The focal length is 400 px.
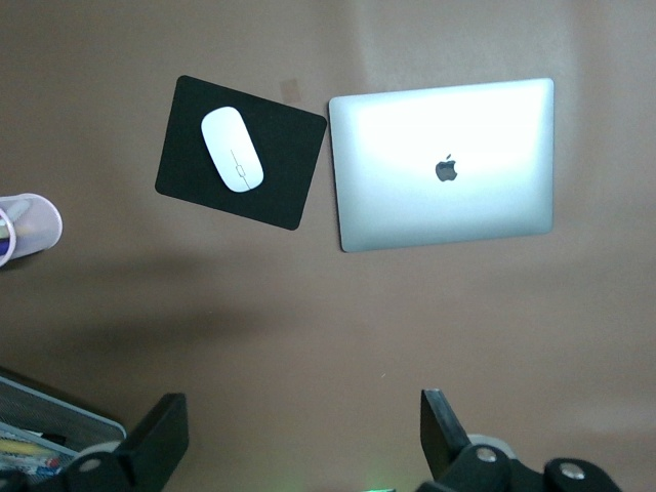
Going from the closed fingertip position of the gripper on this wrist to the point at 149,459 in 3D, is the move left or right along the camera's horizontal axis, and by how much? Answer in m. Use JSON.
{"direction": "left", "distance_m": 0.044}

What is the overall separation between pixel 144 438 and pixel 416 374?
21.43 inches

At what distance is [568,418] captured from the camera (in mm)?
628

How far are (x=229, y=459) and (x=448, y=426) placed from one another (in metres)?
0.618

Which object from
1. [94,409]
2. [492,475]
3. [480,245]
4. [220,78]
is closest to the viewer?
[492,475]

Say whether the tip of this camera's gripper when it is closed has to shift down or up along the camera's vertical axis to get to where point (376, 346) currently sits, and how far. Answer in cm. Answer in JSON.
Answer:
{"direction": "down", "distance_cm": 8.4}

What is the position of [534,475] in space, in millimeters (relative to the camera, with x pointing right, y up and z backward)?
(53, -59, -103)

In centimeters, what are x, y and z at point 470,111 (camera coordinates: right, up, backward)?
(18.8, 18.7, -53.0)

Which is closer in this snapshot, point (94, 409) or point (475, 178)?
point (475, 178)

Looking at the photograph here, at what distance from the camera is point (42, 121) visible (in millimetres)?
528

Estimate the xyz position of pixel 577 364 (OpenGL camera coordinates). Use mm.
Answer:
(383, -177, -611)

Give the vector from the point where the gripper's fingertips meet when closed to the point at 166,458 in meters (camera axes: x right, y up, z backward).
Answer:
(-0.044, -0.007, 0.034)

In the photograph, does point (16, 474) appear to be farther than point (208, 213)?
No

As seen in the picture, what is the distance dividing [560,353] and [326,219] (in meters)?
0.414

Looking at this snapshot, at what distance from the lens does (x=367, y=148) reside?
1.760ft

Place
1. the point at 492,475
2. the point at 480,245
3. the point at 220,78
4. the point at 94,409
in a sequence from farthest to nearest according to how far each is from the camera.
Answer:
the point at 94,409
the point at 480,245
the point at 220,78
the point at 492,475

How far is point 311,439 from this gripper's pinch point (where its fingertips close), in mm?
522

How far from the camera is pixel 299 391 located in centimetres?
61.2

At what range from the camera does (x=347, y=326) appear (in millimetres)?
593

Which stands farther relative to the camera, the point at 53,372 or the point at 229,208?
the point at 53,372

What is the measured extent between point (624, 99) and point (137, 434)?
671 millimetres

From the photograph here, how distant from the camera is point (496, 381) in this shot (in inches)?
24.19

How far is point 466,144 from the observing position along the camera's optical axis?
1.767 ft

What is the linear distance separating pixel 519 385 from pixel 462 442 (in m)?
0.585

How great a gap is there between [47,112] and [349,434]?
634 millimetres

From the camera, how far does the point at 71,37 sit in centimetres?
50.9

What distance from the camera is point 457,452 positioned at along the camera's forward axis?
112mm
